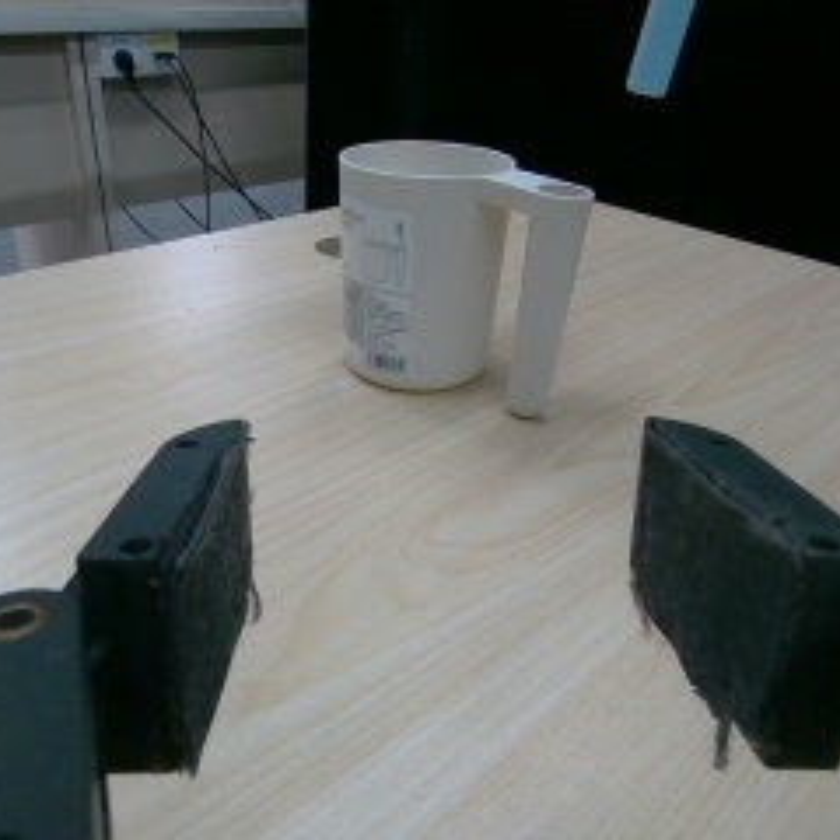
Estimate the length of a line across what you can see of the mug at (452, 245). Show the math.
Physical size: about 11.3 cm
Endpoints: (421, 389), (473, 150)
Apparent size = sqrt((473 - 421)^2 + (389 - 150)^2) = 245 px
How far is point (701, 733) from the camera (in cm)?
19.8
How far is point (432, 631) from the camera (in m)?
0.22
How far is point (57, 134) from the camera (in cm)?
143.9
